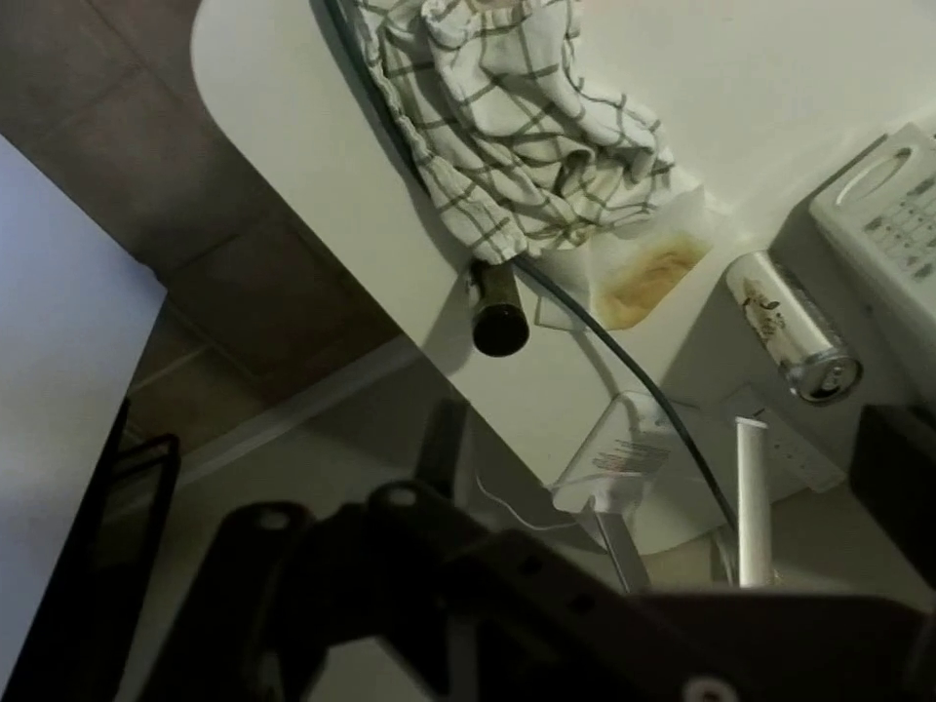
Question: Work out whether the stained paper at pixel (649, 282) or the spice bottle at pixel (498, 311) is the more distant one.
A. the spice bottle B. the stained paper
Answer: B

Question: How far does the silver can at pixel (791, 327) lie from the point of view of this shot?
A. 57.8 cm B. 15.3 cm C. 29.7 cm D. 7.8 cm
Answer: A

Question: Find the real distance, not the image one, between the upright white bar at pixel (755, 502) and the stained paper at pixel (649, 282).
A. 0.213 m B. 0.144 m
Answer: A

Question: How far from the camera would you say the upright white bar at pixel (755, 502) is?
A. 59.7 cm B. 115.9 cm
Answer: A

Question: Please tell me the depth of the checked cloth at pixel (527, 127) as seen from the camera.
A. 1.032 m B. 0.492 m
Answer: B

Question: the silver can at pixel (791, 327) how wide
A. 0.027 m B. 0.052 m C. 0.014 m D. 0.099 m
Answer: B

